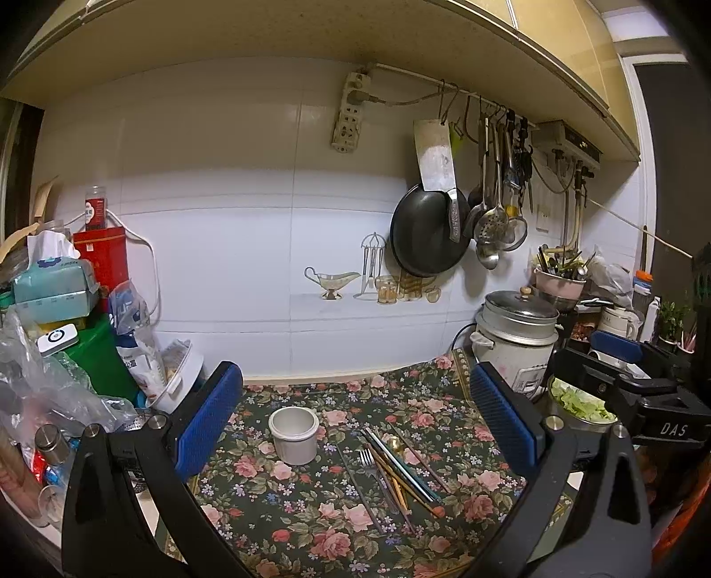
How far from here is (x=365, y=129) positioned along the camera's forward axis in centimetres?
56.7

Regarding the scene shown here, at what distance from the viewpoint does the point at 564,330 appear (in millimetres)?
683

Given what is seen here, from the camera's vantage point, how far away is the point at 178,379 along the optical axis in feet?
1.385

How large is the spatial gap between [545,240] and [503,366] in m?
0.532

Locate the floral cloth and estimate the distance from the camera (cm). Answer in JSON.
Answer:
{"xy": [311, 511], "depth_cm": 33.5}

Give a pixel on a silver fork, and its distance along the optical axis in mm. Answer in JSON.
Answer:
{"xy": [368, 458], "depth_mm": 468}

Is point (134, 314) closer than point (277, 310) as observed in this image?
Yes

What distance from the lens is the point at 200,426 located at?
72mm

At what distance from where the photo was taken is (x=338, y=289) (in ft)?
2.150

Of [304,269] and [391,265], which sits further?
[391,265]

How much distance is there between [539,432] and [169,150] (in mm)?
714

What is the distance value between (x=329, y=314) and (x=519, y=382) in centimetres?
52.9

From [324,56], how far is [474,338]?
31.49 inches

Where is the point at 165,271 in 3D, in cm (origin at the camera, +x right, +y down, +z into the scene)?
(-44.8, -3.6, 52.6)

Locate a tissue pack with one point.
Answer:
[53,285]

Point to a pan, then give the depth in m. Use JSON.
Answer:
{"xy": [427, 231], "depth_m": 0.592}

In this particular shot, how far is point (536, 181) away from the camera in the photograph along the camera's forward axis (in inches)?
29.06

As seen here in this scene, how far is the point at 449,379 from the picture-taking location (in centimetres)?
68.2

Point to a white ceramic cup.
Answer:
(293, 435)

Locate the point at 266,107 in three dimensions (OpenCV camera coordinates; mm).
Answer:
(-200, -401, 493)

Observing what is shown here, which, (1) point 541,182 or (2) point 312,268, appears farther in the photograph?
(1) point 541,182

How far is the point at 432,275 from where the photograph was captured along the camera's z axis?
2.209 ft

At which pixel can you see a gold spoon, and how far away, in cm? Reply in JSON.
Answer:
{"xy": [394, 443], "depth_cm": 50.7}
